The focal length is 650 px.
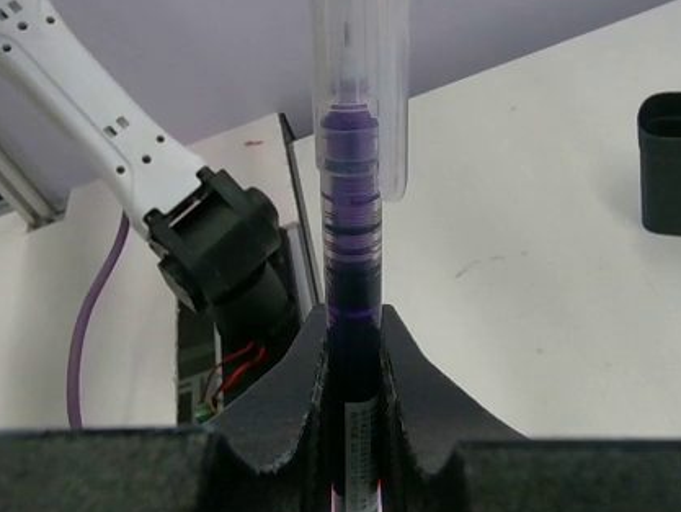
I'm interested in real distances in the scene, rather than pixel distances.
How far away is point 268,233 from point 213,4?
32.1cm

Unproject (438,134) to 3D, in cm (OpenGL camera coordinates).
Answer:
(10.0, 12.4, -65.0)

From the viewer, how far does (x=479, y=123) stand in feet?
2.106

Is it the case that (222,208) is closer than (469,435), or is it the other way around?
(469,435)

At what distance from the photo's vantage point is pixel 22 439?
0.034 meters

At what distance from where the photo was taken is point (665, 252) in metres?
0.476

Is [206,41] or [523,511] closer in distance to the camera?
[523,511]

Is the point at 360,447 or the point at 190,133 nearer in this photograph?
the point at 360,447

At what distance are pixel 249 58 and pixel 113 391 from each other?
37.4 centimetres

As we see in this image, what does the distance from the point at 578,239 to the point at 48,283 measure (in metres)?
0.527

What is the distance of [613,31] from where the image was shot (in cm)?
67.3

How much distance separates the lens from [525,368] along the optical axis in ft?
1.488

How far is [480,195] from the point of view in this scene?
57.6 centimetres

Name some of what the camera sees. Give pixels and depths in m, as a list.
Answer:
- purple pen (355,251): 0.102 m

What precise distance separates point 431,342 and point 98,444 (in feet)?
1.535

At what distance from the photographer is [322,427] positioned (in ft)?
0.275

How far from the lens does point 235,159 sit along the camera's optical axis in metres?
0.716

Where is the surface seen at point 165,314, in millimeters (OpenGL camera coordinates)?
(-159, -53, -594)
